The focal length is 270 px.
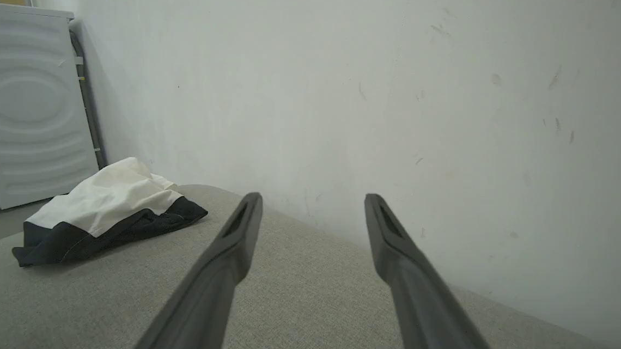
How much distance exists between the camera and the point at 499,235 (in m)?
0.386

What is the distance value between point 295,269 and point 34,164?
157.5 cm

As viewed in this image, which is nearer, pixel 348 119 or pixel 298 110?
pixel 348 119

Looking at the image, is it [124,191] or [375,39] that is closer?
[124,191]

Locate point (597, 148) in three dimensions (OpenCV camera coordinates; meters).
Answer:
(0.336, -0.030, 0.296)

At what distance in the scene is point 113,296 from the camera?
280mm

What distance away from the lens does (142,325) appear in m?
0.248

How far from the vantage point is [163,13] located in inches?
30.40

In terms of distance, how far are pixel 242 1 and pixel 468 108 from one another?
0.515 meters

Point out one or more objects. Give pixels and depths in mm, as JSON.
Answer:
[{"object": "white appliance", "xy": [21, 108], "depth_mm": 1138}, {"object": "pale wall", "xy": [402, 79], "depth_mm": 418}, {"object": "garment", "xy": [108, 210], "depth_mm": 347}]

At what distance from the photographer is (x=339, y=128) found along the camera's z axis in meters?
0.512

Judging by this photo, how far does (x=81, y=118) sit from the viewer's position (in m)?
1.319

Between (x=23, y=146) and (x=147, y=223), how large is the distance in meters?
1.362

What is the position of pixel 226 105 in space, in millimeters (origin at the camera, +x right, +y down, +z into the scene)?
(-222, -183, 706)

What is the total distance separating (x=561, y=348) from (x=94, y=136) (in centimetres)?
185.2

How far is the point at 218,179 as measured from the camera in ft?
2.717

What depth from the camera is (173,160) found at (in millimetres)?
972

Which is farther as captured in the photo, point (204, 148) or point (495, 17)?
point (204, 148)
